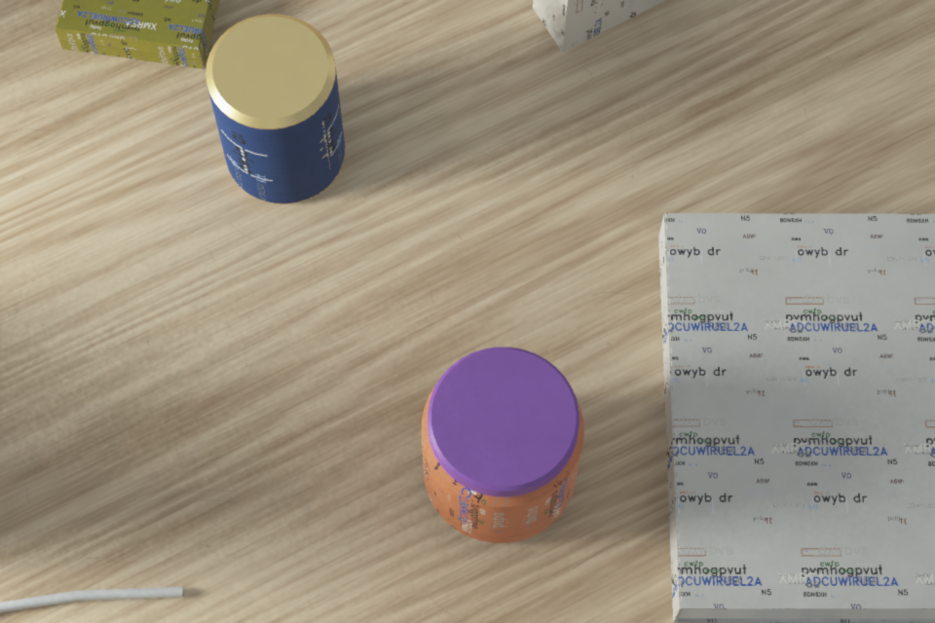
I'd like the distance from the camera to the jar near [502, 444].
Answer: 41.5 in.
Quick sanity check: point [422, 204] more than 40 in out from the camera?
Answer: Yes.
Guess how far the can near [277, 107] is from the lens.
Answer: 44.0 in.
